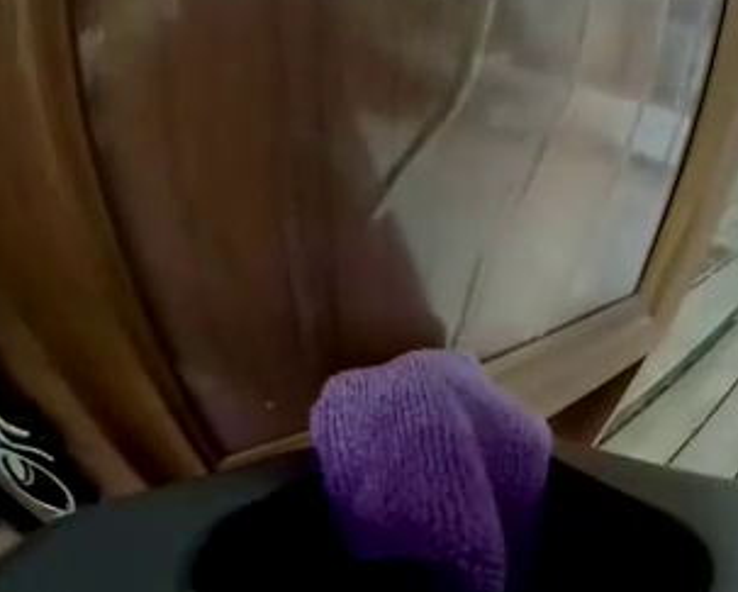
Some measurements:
From where the picture was taken, pixel <634, 101> is about 84 mm away.
From where the picture was taken, pixel <249, 218> is about 74 mm away.
From where the picture was taken, pixel <354, 276> is about 90 mm away.
From where the picture was taken, pixel <719, 412> is about 414 mm away.
